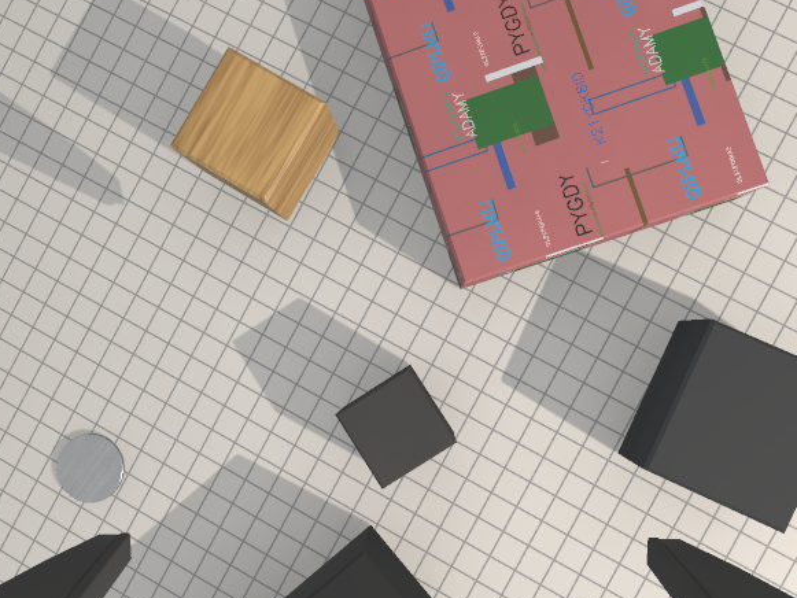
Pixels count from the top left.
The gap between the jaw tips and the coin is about 0.147 meters.
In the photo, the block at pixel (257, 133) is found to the left of the gripper.
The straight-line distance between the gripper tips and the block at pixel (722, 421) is 0.118 meters.
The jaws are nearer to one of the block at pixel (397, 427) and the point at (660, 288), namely the block at pixel (397, 427).
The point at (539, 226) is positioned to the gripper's right.
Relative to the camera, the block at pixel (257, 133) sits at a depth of 0.216 meters.
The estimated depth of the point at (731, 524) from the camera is 0.233 meters.
